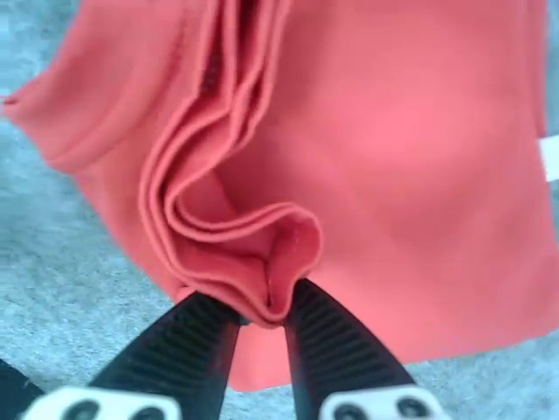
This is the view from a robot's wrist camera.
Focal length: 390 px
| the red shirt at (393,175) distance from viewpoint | 128 millimetres |
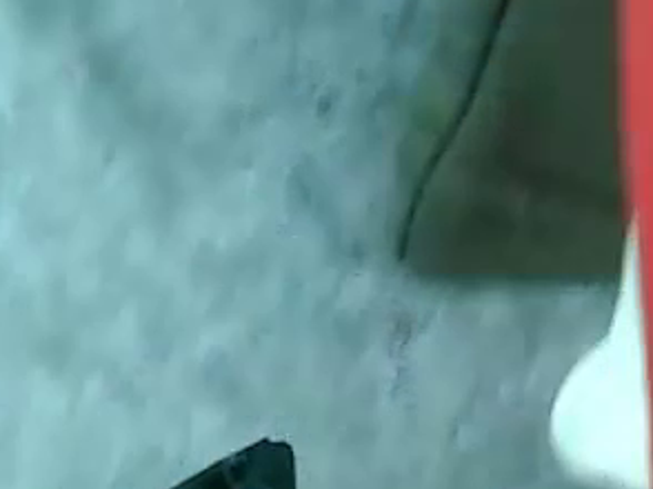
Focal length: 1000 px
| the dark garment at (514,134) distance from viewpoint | 111 millimetres |
